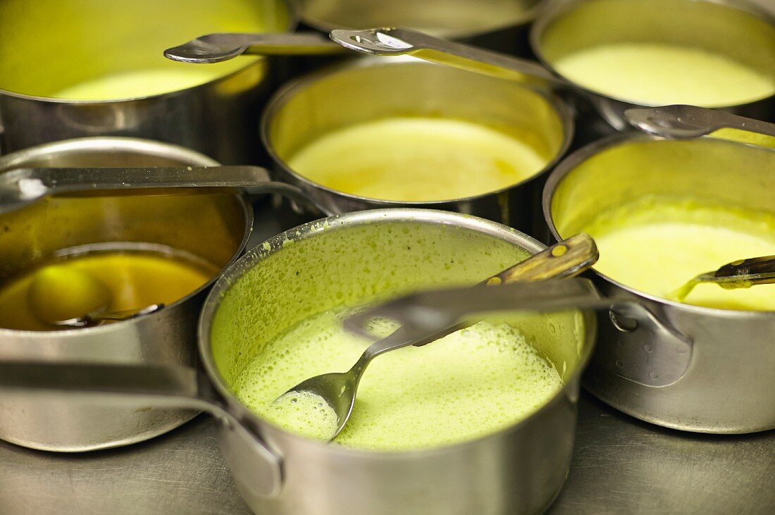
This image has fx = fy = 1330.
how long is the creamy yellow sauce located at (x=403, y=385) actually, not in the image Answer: It's about 0.136 m long.
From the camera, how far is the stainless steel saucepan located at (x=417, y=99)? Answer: 0.748 m or so.
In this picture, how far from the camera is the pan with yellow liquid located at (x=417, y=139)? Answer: Its depth is about 0.746 m.
